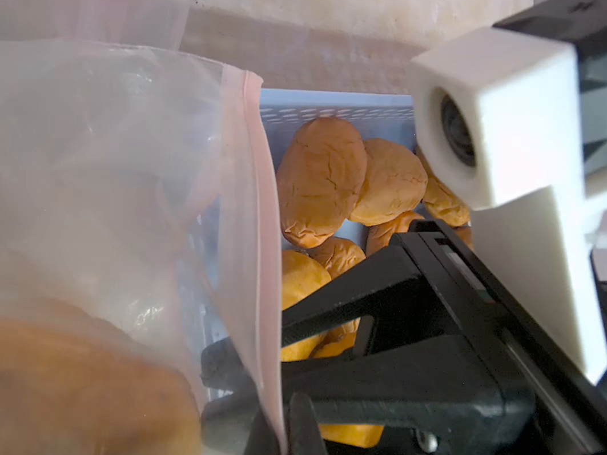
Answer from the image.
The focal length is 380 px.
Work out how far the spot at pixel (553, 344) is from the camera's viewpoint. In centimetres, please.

11.6 cm

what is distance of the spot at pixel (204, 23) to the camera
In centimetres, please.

22.8 cm

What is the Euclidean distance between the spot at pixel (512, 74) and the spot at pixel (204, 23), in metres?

0.204 m

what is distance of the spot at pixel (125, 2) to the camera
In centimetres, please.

19.4 cm

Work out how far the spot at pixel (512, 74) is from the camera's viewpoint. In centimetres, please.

7.5 cm

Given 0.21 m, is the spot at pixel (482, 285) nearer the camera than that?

yes

